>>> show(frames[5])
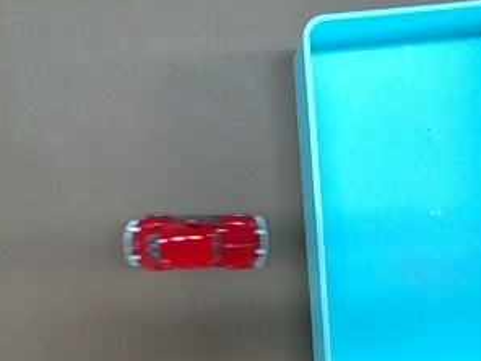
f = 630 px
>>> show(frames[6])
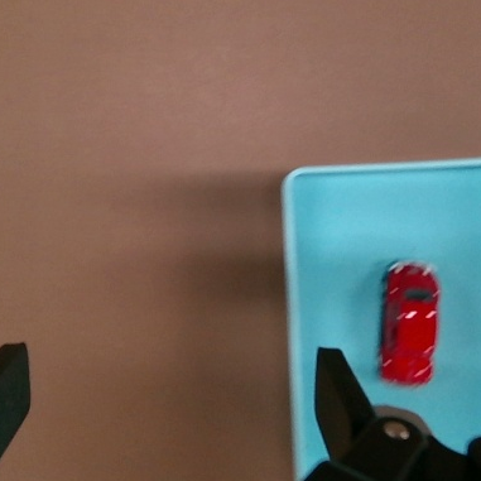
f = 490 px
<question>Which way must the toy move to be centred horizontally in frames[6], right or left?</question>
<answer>Left.</answer>
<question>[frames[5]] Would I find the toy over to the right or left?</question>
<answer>Left.</answer>
